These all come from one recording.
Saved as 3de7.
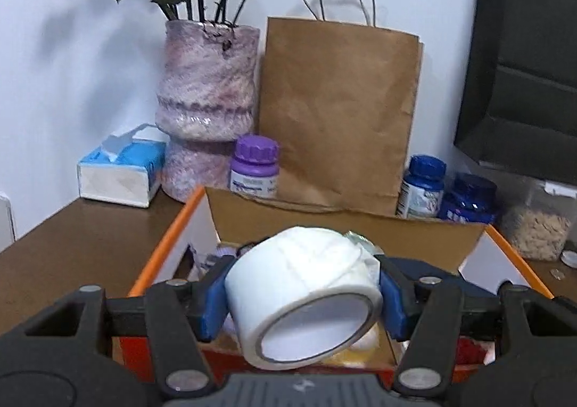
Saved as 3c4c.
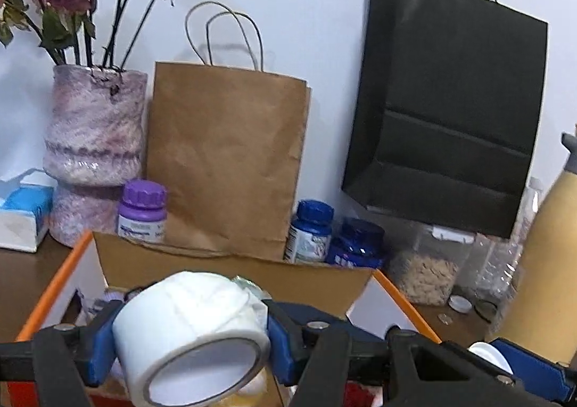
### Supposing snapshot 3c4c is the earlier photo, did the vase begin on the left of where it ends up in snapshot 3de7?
Yes

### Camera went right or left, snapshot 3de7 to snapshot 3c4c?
Right

